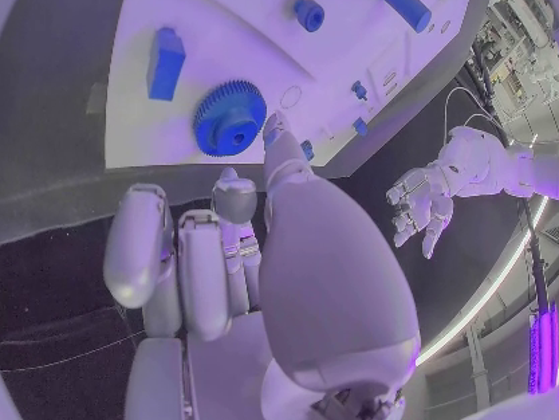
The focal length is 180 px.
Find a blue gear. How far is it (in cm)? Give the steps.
Position in the image: (229, 118)
Edges: (200, 148), (258, 90)
Size in the image = sqrt((258 - 200)**2 + (148 - 90)**2) = 82 px
Physical size ~ 5.7 cm
Distance = focal length * physical size / size in the image = 180 * 5.7 / 82 = 12.5 cm
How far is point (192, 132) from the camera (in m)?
0.130
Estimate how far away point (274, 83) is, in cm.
13.8
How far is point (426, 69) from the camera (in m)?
0.257
